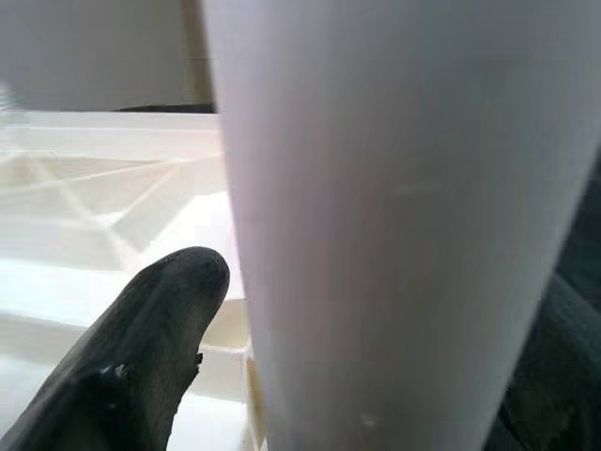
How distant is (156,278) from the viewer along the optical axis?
0.074m

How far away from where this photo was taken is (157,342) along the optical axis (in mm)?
63

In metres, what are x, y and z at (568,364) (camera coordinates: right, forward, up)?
(0.043, 0.060, -0.023)

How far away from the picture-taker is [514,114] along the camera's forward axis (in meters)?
0.047

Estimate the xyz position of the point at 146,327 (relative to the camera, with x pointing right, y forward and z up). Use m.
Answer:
(-0.026, 0.063, -0.018)

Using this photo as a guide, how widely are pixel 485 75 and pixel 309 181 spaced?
2.4 centimetres

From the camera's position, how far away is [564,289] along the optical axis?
2.59 inches

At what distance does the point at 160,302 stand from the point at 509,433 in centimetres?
6.7

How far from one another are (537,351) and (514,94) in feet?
0.144

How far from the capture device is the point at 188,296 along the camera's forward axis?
2.91 inches

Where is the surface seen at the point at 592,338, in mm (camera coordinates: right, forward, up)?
(45, 59, -18)

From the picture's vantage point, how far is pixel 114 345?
5.9 centimetres

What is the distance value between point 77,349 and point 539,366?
0.076 metres

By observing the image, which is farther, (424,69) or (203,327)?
(203,327)

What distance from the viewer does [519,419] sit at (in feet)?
0.217

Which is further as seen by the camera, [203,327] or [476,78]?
[203,327]

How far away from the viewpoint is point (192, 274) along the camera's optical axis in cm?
7.9

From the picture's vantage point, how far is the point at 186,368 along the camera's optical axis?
69mm

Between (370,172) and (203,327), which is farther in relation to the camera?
(203,327)
